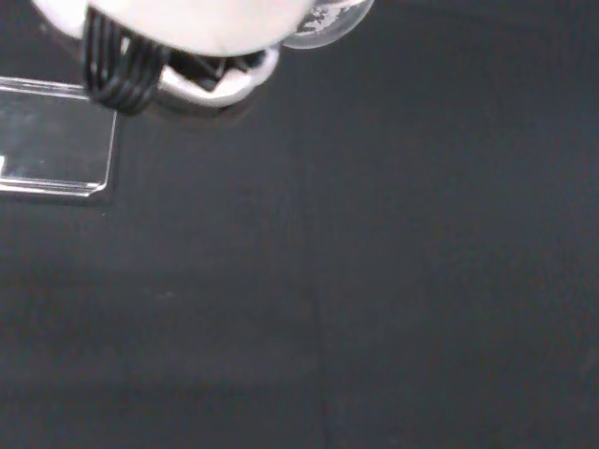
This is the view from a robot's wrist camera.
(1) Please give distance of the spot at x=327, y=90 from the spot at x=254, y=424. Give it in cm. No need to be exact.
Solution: 30cm
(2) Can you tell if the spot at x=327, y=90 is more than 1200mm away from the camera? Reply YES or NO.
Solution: NO
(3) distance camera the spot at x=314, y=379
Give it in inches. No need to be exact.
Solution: 14in
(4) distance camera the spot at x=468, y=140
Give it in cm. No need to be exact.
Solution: 52cm
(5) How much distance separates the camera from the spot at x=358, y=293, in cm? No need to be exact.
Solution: 41cm
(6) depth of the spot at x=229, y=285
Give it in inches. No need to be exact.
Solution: 15in
